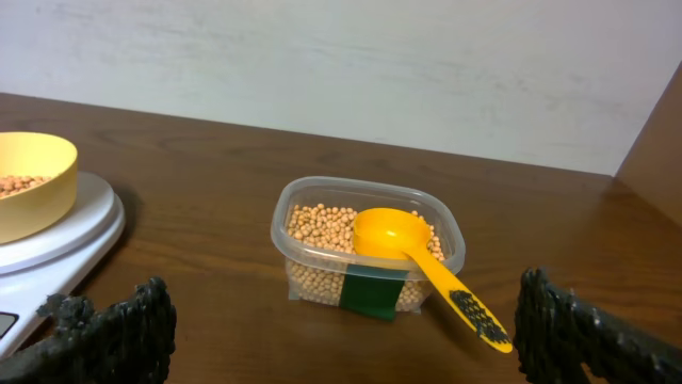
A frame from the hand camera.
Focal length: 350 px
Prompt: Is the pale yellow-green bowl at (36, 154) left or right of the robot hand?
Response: Confirmed: left.

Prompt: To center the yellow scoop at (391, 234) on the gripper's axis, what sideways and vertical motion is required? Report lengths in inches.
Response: Move 1.7 in right and 3.2 in down.

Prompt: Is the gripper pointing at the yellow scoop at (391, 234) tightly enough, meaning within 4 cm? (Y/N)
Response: N

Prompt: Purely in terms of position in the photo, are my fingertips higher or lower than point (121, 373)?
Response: The fingertips are higher in the photo.

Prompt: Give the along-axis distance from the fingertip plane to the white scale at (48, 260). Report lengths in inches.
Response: About 5.8 in, forward only.

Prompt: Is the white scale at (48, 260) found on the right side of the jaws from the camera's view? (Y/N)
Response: N

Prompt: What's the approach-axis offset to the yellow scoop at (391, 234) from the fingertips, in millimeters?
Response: Estimated 174 mm.

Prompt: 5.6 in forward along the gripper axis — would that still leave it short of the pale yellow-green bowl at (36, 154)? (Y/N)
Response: Y

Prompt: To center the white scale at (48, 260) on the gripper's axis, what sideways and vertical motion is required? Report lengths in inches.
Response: It's 9.0 in left and 3.6 in down in the gripper's frame.

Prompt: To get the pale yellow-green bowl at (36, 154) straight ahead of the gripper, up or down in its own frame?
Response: Move down.

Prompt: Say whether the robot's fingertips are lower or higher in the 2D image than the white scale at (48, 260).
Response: In the 2D image, the robot's fingertips appear lower than the white scale at (48, 260).

